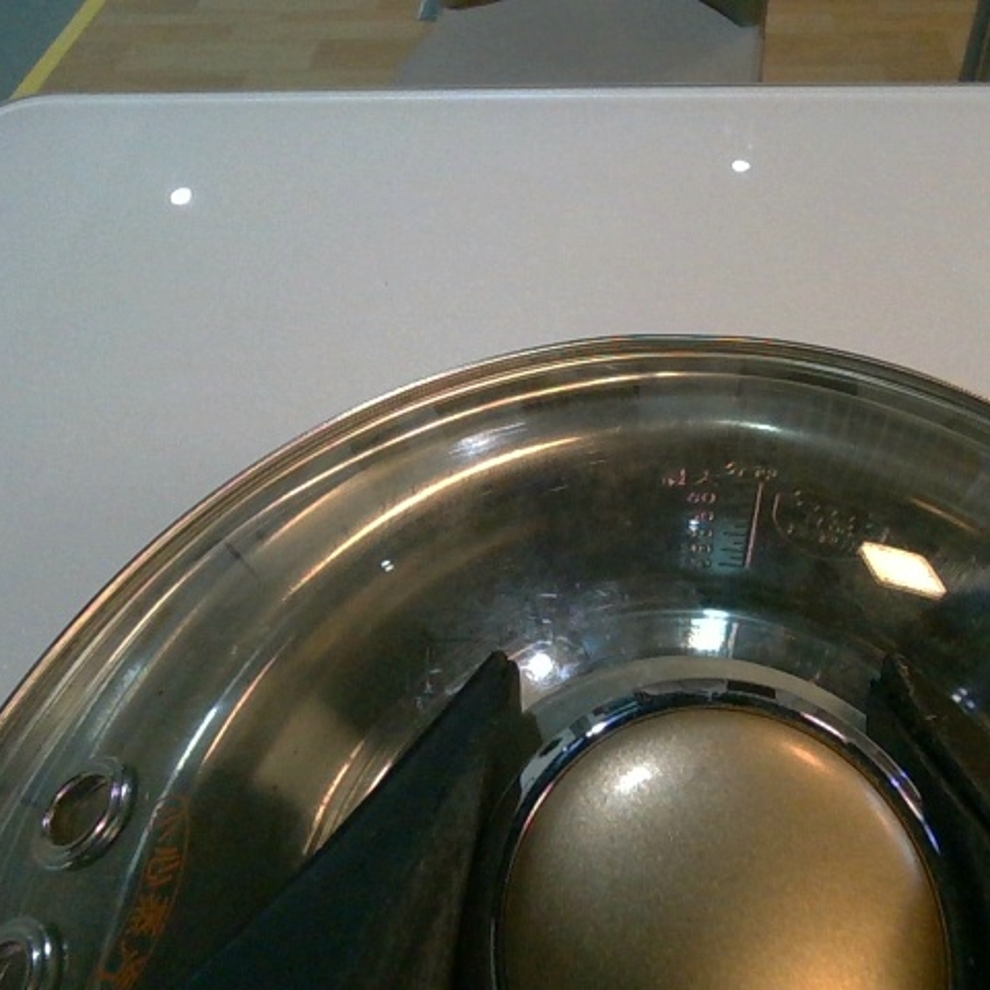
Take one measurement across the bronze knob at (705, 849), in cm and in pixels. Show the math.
True span ≈ 3.9 cm
Opposite edges: (516, 849), (920, 849)
Span in the image = 920 - 516 = 404 px
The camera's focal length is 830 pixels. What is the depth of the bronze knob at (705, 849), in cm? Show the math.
Depth = focal length · true span / span in the image = 830 · 3.9 / 404 = 8.0 cm
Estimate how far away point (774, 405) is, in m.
0.184
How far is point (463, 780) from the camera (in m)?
0.074
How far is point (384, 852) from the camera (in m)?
0.067
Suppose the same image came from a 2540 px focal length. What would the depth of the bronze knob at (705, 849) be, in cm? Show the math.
Depth = focal length · true span / span in the image = 2540 · 3.9 / 404 = 24.5 cm
